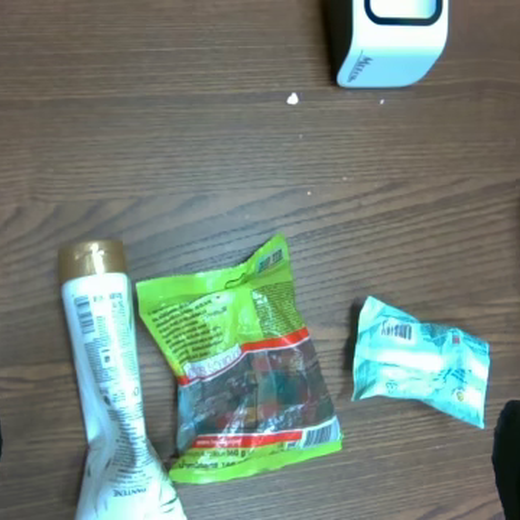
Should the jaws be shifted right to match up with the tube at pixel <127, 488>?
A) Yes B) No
B

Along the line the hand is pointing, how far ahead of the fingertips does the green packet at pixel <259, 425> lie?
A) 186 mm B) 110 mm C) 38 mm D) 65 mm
A

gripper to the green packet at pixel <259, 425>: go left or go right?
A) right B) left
A

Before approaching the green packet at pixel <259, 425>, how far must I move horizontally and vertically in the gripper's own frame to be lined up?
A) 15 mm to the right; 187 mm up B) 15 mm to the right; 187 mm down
B

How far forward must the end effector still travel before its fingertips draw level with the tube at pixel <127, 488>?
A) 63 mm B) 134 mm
B

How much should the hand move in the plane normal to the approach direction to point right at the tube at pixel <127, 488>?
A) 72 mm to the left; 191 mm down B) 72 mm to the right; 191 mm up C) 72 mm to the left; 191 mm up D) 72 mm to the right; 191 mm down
A

